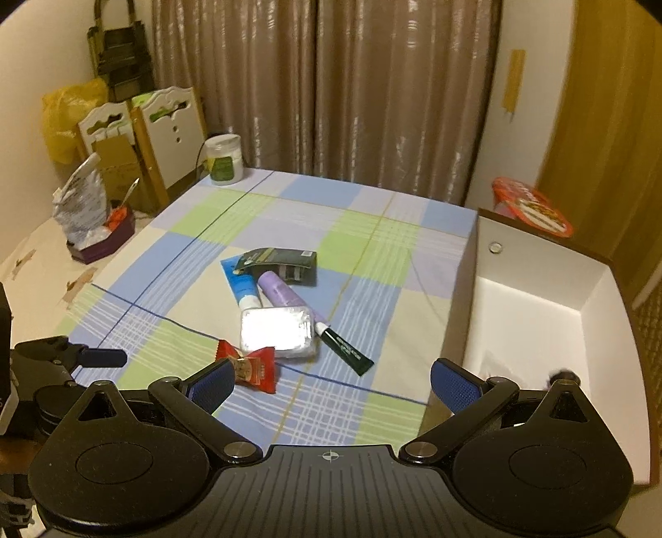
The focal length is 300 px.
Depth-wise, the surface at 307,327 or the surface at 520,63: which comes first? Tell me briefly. the surface at 307,327
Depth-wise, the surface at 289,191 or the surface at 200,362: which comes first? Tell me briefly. the surface at 200,362
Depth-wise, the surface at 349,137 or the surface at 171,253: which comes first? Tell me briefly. the surface at 171,253
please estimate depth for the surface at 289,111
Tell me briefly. 140.9 cm or so.
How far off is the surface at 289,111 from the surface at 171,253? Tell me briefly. Around 125.9 cm, point to point.
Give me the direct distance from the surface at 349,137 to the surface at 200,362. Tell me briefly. Estimated: 140.4 cm.
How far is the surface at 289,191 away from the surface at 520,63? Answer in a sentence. They're about 79.8 cm apart.
